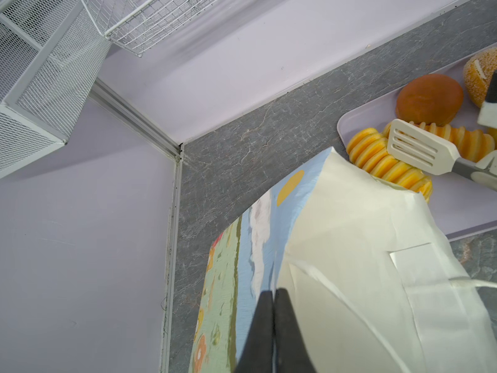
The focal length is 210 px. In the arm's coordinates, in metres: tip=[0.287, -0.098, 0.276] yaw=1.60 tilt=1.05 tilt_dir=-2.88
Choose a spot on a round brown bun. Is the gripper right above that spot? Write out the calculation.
Round brown bun: pixel (430, 99)
Spot straight below the gripper: (337, 314)
Offset right in the image ≈ 0.202 m
Offset up in the image ≈ 0.275 m
Image right, in the arm's axes = (cos(yaw), sin(yaw)) = (cos(1.60), sin(1.60)) = (-0.029, 1.000)
Image up, in the arm's axes = (-sin(yaw), cos(yaw)) = (-1.000, -0.029)
Move = offset right · image right + offset up · image up = 0.202 · (-0.029, 1.000) + 0.275 · (-1.000, -0.029) = (-0.281, 0.194) m
Goal = tip + move = (0.287, -0.098) + (-0.281, 0.194) = (0.006, 0.096) m
Distance to move = √((-0.281)² + 0.194²) = 0.341 m
Lined up (within 0.02 m)? 0.341 ≥ 0.02, so no
